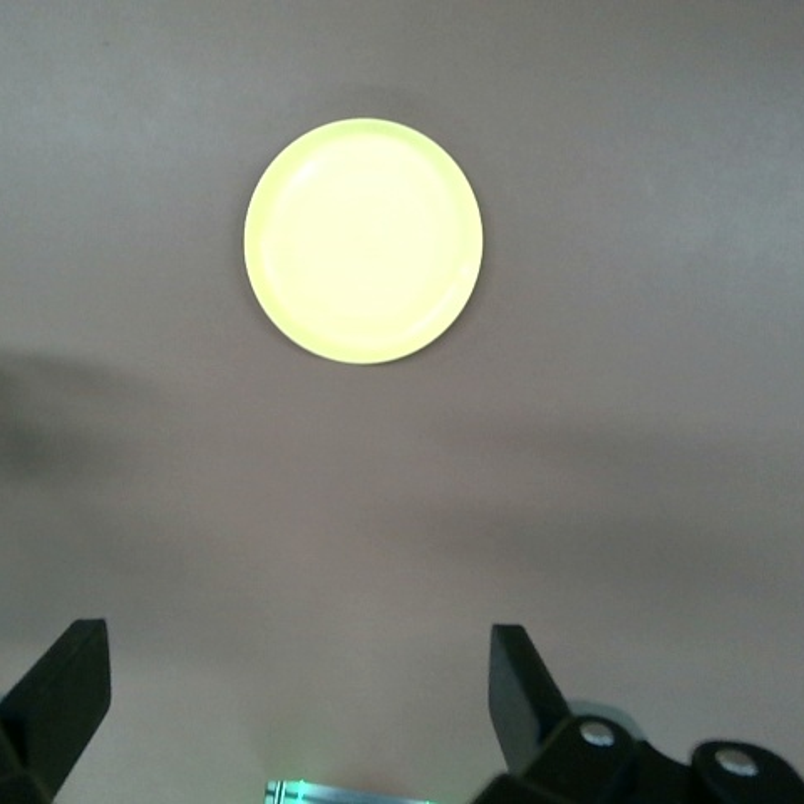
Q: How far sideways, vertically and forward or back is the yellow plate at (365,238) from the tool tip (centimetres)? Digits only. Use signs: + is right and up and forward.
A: [+2.7, +14.9, +36.9]
